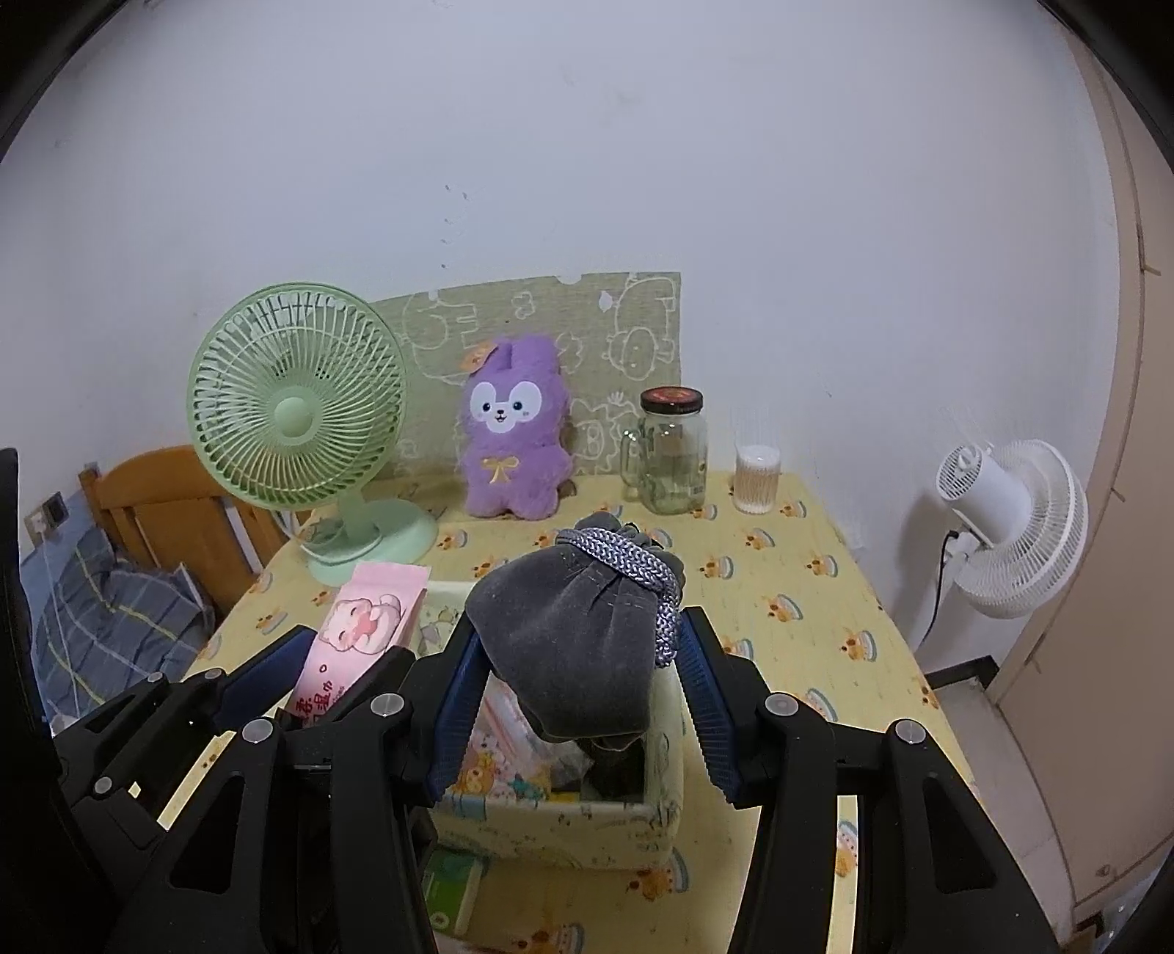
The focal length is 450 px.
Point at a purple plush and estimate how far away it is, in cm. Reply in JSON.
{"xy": [515, 461], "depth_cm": 52.0}
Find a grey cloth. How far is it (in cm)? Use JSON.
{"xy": [564, 627], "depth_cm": 10.1}
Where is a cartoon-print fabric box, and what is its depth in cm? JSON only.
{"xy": [536, 826], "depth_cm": 16.2}
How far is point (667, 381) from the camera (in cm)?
58.0
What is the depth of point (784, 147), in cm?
40.7
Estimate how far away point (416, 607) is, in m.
0.156
